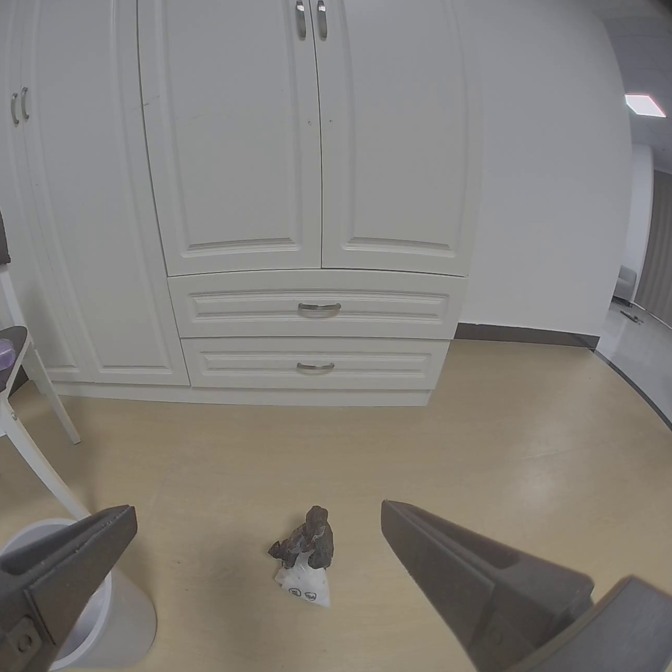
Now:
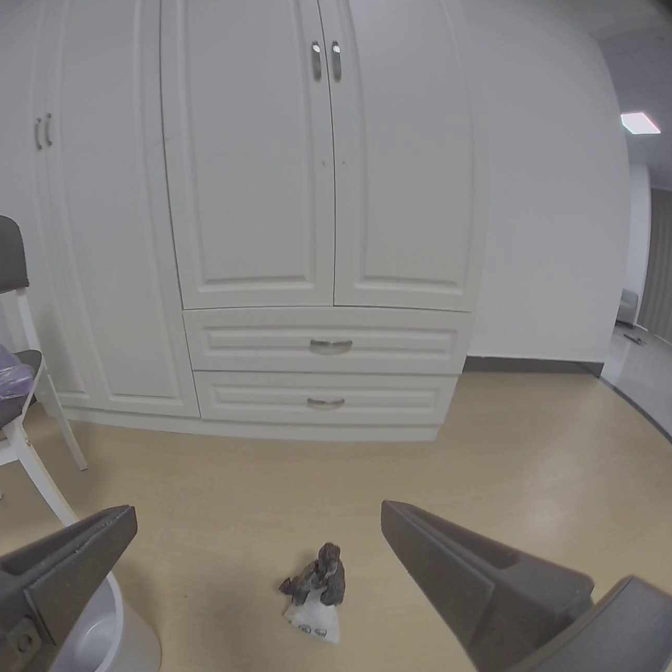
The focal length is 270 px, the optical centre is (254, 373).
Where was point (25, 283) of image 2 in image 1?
[7, 259]
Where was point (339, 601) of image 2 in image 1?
[327, 564]
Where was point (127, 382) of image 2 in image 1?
[115, 353]
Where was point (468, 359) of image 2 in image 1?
[460, 326]
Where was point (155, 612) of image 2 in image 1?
[149, 579]
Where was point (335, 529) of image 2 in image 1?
[324, 493]
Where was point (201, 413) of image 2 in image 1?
[190, 381]
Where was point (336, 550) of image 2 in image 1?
[323, 513]
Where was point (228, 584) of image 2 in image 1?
[220, 549]
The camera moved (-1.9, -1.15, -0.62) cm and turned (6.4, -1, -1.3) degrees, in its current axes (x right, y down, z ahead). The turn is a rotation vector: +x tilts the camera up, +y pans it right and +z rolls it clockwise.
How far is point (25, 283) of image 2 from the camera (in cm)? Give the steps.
In image 1: (7, 259)
Lens distortion: too large to triangulate
Depth by eye: about 52.2 cm
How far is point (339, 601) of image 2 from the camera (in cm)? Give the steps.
In image 1: (327, 564)
Lens distortion: too large to triangulate
Depth by eye: about 32.3 cm
